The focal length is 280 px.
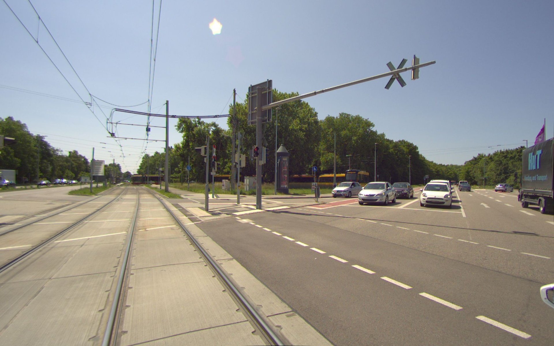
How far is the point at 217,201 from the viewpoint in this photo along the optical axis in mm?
18093

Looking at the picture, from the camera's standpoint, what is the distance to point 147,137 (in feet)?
104

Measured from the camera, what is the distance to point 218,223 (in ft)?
31.9

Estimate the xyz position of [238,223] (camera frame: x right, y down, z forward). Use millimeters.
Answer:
(-1368, 1548, 9541)

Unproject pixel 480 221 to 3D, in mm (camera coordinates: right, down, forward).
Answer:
(7538, 1675, 10648)

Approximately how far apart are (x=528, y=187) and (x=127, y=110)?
30.9m

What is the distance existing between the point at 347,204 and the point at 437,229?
8400mm

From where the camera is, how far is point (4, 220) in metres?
9.83

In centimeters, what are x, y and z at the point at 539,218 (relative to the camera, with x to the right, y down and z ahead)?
(1087, 175, 1188)

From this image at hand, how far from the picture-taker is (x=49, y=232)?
7933 mm

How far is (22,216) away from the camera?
11.0 metres

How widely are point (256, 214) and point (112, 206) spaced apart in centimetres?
883

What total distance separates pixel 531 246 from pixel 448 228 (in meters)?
2.41

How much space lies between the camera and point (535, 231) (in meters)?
8.69

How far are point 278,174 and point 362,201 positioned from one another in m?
13.6

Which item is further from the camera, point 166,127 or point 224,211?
point 166,127

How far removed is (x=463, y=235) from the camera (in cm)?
784

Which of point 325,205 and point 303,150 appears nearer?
point 325,205

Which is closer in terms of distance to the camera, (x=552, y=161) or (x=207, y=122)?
(x=552, y=161)

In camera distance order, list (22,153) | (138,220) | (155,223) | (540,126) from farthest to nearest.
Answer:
(22,153)
(540,126)
(138,220)
(155,223)

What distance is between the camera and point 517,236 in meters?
7.87

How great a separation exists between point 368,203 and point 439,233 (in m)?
9.44

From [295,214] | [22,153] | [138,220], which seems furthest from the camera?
[22,153]
